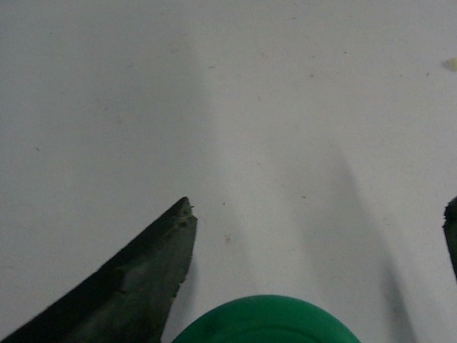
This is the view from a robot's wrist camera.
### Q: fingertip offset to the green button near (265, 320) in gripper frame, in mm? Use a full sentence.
In the tool frame, the green button near (265, 320) is offset from the fingertips by 12 mm left, 3 mm down and 29 mm back.

